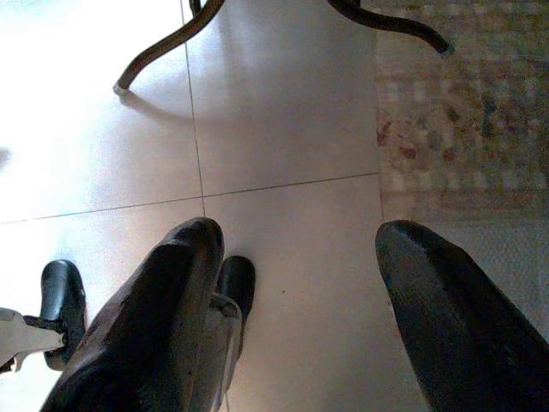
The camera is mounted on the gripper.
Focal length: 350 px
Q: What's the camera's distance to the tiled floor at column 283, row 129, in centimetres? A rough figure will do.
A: About 65cm.
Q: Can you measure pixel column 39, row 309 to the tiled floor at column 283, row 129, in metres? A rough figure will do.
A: About 0.55m.
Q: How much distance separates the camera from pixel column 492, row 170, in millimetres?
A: About 655mm.
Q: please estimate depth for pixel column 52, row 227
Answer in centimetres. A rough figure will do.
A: About 64cm.
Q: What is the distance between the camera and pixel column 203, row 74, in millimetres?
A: About 647mm.
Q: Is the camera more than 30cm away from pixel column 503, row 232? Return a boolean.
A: True
